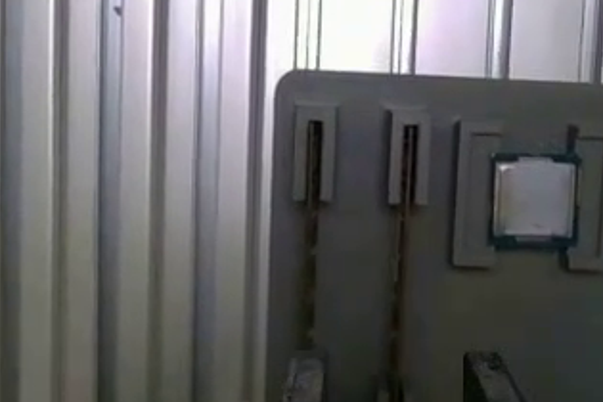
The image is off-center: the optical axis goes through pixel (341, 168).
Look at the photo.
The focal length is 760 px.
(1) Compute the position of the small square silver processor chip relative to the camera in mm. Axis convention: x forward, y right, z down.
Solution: (298, 76, 7)
